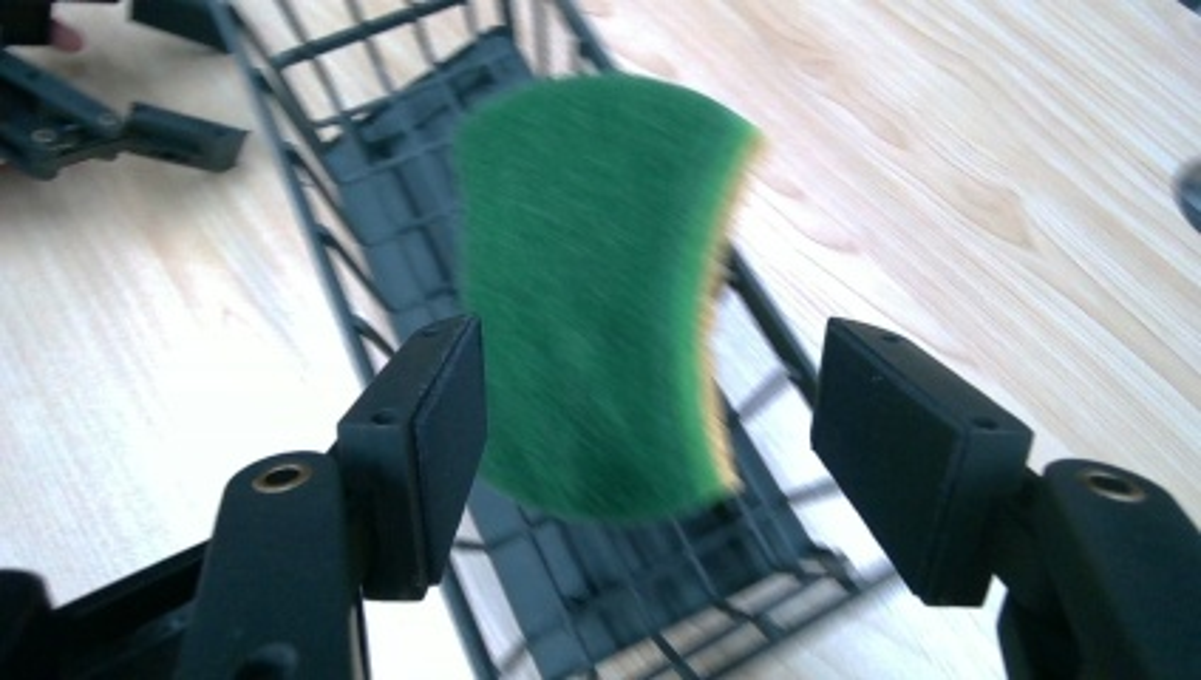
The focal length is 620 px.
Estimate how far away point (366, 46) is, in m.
0.294
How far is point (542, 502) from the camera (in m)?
0.145
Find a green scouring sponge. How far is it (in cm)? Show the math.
Pixel: (601, 160)
Endpoints: (582, 515), (610, 74)
Span in the image = √((610 - 582)² + (515 - 74)²) = 442 px
True span ≈ 9.8 cm
Distance from the camera = focal length · true span / span in the image = 620 · 9.8 / 442 = 13.7 cm
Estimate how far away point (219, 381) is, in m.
0.239
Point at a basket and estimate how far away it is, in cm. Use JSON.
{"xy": [655, 602], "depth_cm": 18.8}
